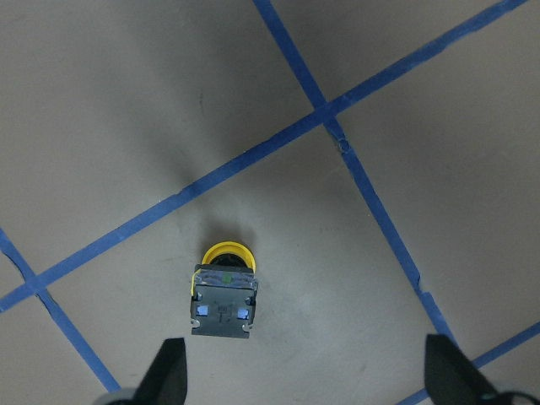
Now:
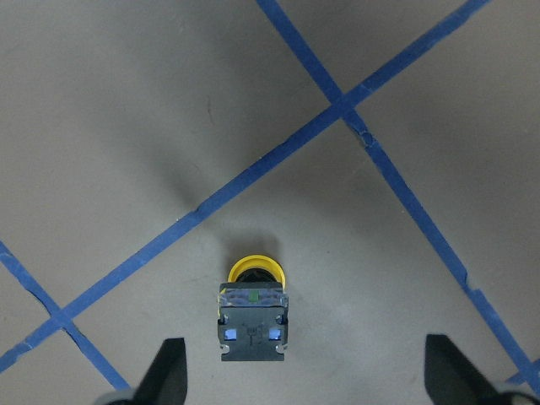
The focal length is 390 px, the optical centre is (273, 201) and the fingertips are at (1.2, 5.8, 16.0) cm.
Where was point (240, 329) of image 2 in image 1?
[212, 306]
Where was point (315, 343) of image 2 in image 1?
[276, 329]
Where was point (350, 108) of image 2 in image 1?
[331, 116]
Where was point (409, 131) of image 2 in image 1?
[382, 143]
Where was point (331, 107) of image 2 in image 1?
[314, 113]
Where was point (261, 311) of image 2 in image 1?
[233, 292]
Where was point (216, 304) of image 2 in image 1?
[189, 283]
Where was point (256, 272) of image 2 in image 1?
[229, 257]
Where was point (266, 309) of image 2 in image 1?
[237, 290]
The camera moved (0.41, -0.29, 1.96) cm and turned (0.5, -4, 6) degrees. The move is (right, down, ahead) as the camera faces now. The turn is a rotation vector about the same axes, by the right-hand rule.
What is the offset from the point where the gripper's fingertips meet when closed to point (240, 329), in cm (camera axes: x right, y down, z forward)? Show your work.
In image 1: (212, 306)
Lens distortion: small
Corrected for the turn = (212, 306) rotated by (-0.5, 4, -6) degrees = (251, 313)
Disparity in y = 313 - 329 = -16 px
Pixels from centre = 313 - 201 = 112 px
Depth = (focal length * move down - pixels from centre * move ahead) / disparity = (390 * (-0.29) - 112 * 1.96) / (-16) = (-113.1 - 219.52) / (-16) = -332.62 / (-16) = 20.8 cm
Right of the camera = (x - centre x) * depth / focal length = (240 - 273) * 20.8 / 390 = -1.8 cm
Down from the camera = (y - centre y) * depth / focal length = (329 - 201) * 20.8 / 390 = 6.8 cm
Offset = (right, down, depth) - fingertips = (-1.8, 6.8, 20.8) - (1.2, 5.8, 16.0) = (-3.0, 1.0, 4.8) cm
If I closed now, would that point be between the fingertips? no
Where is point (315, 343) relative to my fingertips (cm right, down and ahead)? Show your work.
In image 1: (276, 329)
Lens distortion: small, but the shift is too small to rely on once the turn is undone
Estimated depth: about 27.9 cm
Right of the camera = (x - centre x) * depth / focal length = (315 - 273) * 27.9 / 390 = 3.0 cm
Down from the camera = (y - centre y) * depth / focal length = (343 - 201) * 27.9 / 390 = 10.2 cm
Offset = (right, down, depth) - fingertips = (3.0, 10.2, 27.9) - (1.2, 5.8, 16.0) = (1.8, 4.4, 11.9) cm
If I closed now, would that point be between the fingertips? no
